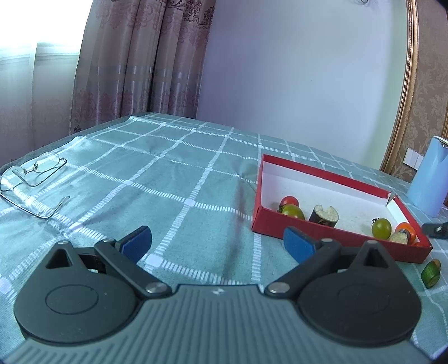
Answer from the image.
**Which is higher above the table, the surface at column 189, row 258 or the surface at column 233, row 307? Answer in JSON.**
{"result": "surface at column 233, row 307"}

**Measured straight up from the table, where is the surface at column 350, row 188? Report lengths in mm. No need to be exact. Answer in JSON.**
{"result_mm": 19}

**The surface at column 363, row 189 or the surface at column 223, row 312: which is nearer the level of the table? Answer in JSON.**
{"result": "surface at column 363, row 189"}

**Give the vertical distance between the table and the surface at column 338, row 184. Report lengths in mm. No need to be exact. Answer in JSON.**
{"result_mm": 18}

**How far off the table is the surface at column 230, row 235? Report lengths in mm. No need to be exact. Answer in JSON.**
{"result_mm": 0}

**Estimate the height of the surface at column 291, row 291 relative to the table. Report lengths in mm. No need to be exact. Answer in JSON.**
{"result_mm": 92}

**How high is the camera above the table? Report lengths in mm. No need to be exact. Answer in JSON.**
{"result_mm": 146}

